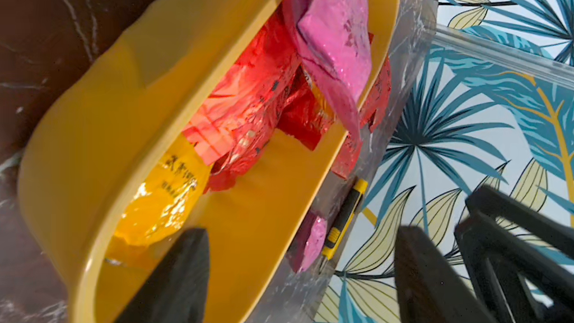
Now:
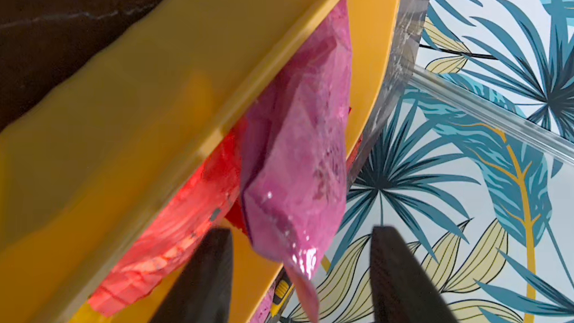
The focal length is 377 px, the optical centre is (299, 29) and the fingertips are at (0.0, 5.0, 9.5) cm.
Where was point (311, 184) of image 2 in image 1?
[342, 33]
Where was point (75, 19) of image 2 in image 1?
out of view
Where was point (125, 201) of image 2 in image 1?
[211, 56]
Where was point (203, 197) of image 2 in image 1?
[265, 67]
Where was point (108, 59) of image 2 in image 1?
out of view
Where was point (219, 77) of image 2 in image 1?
out of view
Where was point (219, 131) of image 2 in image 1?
[273, 0]
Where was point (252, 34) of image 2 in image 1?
out of view
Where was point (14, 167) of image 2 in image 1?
[137, 48]
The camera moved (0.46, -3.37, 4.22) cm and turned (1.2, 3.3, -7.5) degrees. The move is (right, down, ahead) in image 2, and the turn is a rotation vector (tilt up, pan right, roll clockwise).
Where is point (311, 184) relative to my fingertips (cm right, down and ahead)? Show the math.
Match in image 1: (342, 33)
Lens distortion: small
With the camera's turn undone = (342, 33) rotated by (-1.2, -3.3, 7.5) degrees = (319, 45)
Disparity in y = 45 - 184 = -139 px
Pixels from centre = 45 - 29 = 16 px
Depth = (focal length × move down - pixels from centre × move ahead) / disparity = (377 × (-3.37) - 16 × 4.22) / (-139) = (-1270.49 - 67.52) / (-139) = -1338.01 / (-139) = 9.6 cm
Right of the camera ≈ 0.3 cm
Down from the camera ≈ 3.7 cm
From the fingertips = (right, down, depth) - fingertips = (0.3, 3.7, 9.6) - (0.0, 5.0, 9.5) = (0.3, -1.3, 0.1) cm
If I closed now, would that point be between the fingertips? maybe
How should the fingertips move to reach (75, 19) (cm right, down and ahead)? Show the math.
Match in image 1: out of view, so can't triangulate
Estimated depth ≈ 12.5 cm
Right of the camera = (x - centre x) × depth / focal length = (75 - 299) × 12.5 / 377 = -7.4 cm
Down from the camera = (y - centre y) × depth / focal length = (19 - 29) × 12.5 / 377 = -0.3 cm
From the fingertips = (right, down, depth) - fingertips = (-7.4, -0.3, 12.5) - (0.0, 5.0, 9.5) = (-7.4, -5.3, 3.0) cm
If I closed now, would that point be between the fingertips? no
